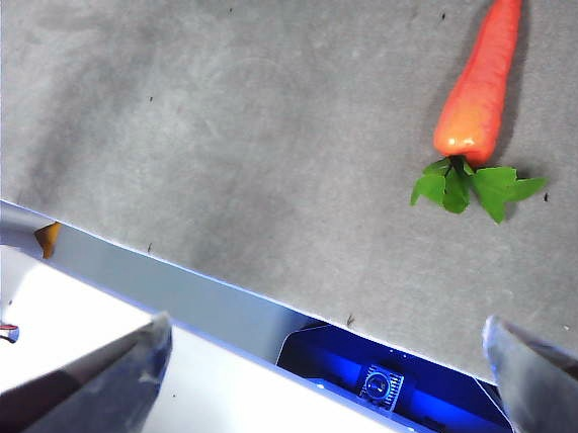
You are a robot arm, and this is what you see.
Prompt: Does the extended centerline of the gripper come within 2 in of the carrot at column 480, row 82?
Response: No

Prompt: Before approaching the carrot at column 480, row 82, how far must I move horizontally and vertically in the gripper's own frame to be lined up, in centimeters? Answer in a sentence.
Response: To line the gripper up with the carrot at column 480, row 82 in its own frame, it should move 10.0 cm right and 6.1 cm up.

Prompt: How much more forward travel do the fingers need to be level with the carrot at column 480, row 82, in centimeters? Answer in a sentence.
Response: Along the gripper's pointing direction, the carrot at column 480, row 82 lies ahead of the fingertips by 21.1 cm.

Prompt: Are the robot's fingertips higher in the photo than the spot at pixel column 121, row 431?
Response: Yes.

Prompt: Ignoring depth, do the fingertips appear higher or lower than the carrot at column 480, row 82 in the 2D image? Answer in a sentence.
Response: The fingertips are lower in the 2D image.

